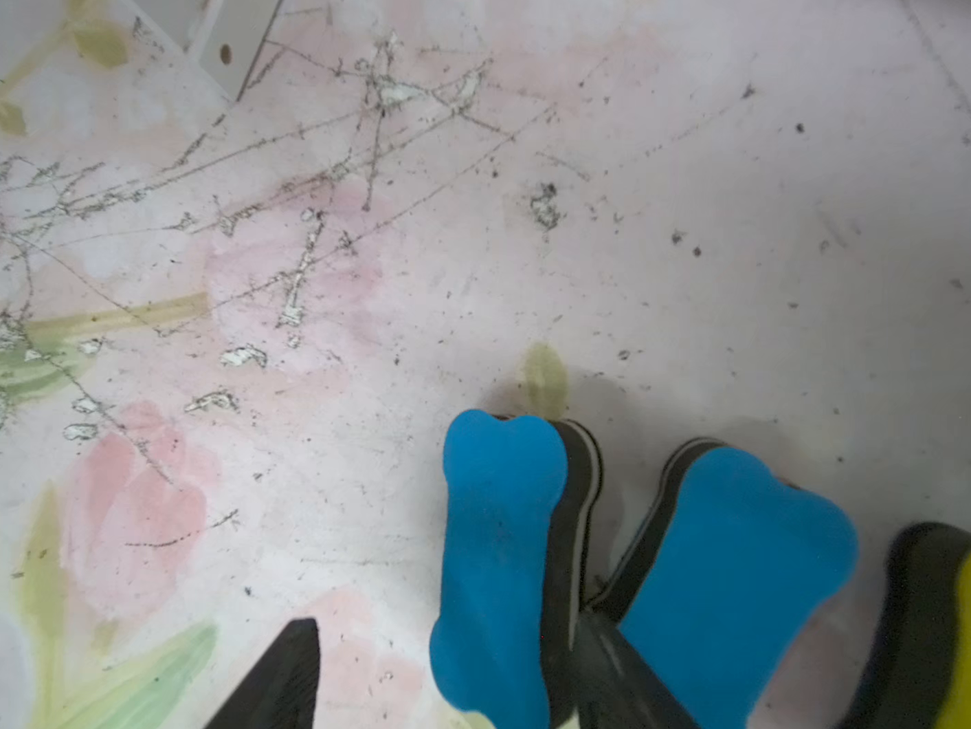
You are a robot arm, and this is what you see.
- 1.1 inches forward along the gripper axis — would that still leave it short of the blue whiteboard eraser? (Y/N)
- N
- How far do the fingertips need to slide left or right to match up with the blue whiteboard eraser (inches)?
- Should be 0.5 inches to the right.
